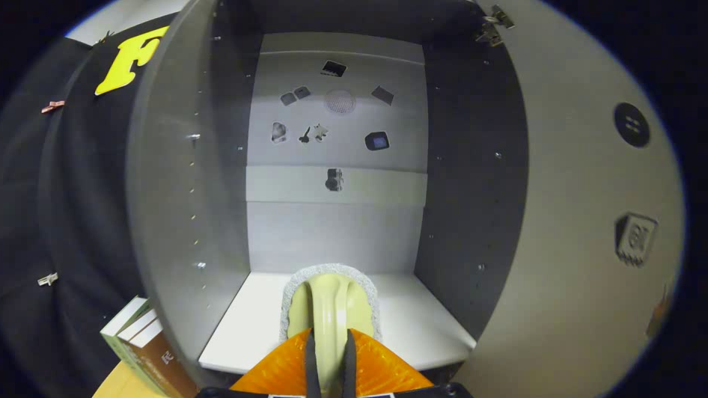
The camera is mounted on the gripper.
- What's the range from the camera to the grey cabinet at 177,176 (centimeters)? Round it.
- Approximately 20cm
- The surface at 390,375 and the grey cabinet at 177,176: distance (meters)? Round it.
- Approximately 0.25m
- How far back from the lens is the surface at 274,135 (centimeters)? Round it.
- Approximately 44cm
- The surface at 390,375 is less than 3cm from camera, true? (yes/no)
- No
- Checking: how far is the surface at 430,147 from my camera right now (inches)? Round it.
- Approximately 18in
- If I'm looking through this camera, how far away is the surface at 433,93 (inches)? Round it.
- Approximately 17in
